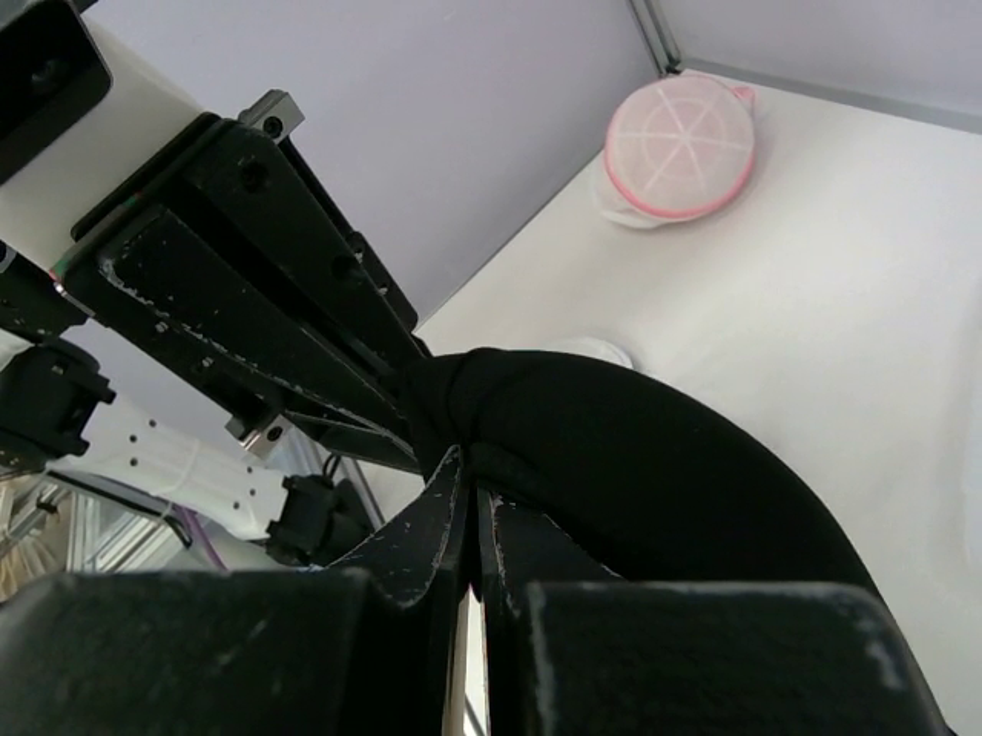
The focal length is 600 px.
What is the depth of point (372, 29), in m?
0.707
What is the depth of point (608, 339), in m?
0.667
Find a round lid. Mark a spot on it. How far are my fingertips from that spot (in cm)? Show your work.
Where the fingertips would meet: pixel (475, 454), depth ~ 14.9 cm
Round lid: pixel (680, 137), depth ~ 63.5 cm
Forward = object depth - fingertip depth = 63.5 - 14.9 = 48.6 cm
Right of the fingertips ~ 20.5 cm
Down from the fingertips ~ -27.1 cm
Straight-line distance = sqrt(forward**2 + right**2 + down**2) = sqrt(48.6**2 + 20.5**2 + (-27.1)**2) = 59.3 cm
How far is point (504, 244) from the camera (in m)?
0.900
